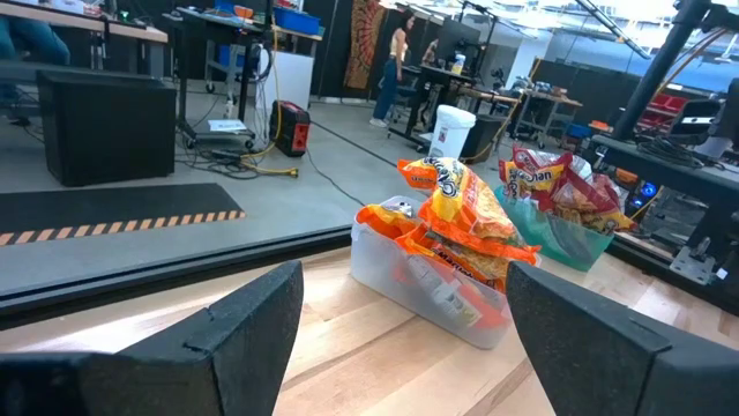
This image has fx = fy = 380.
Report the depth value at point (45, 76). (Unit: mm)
1796 millimeters

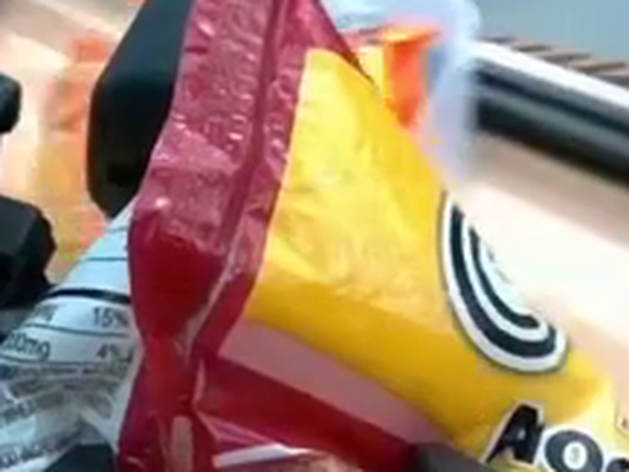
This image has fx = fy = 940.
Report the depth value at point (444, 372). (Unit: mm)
101 millimeters

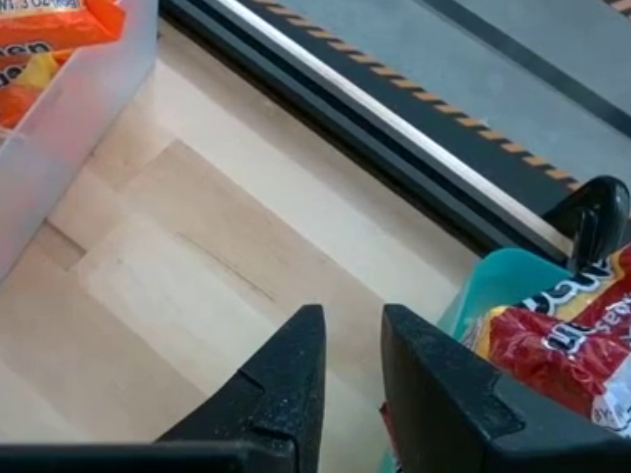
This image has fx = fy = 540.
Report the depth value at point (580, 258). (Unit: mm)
259 millimeters

